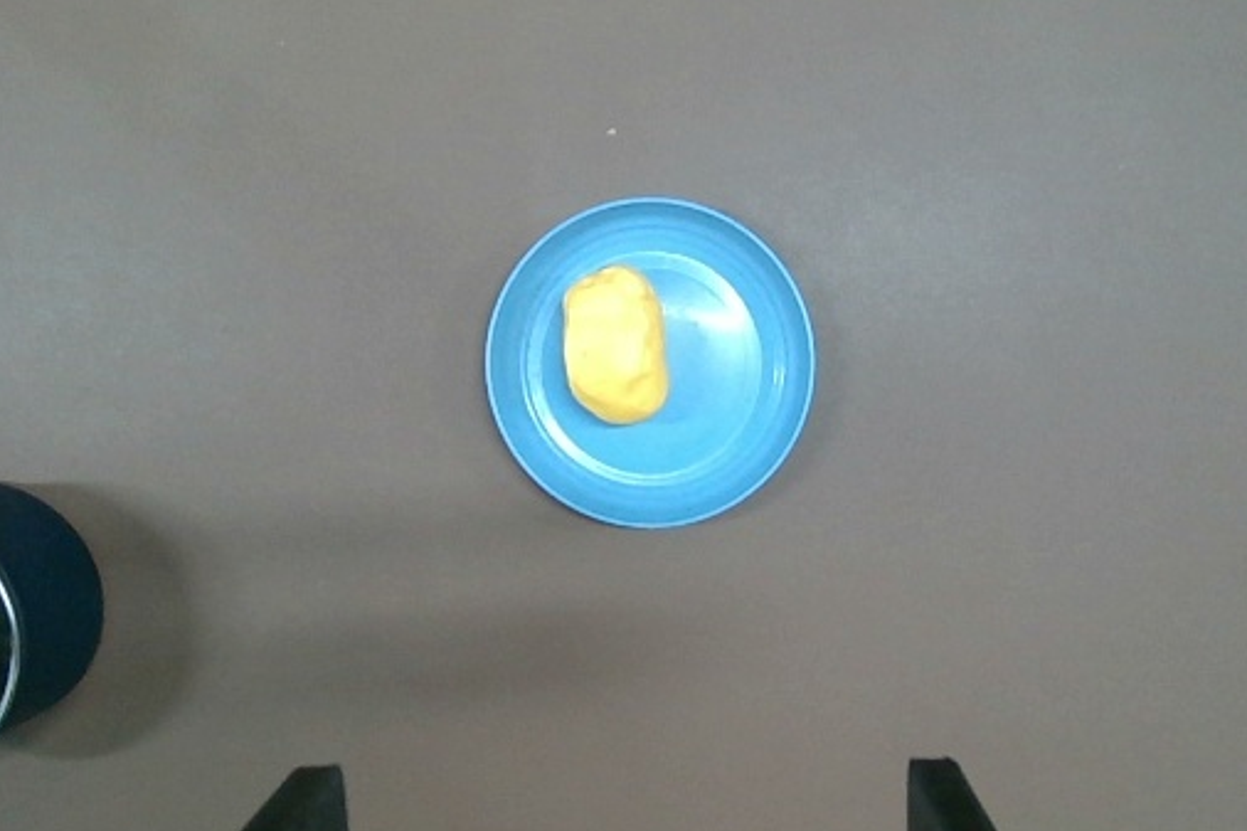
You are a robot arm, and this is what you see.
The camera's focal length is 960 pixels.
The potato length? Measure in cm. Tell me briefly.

I'd say 8.9 centimeters.

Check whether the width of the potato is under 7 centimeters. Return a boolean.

True

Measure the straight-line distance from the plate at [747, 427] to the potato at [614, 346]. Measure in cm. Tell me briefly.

10.0 centimeters or so.

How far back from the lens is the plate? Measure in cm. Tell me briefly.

Maybe 58.3 centimeters.

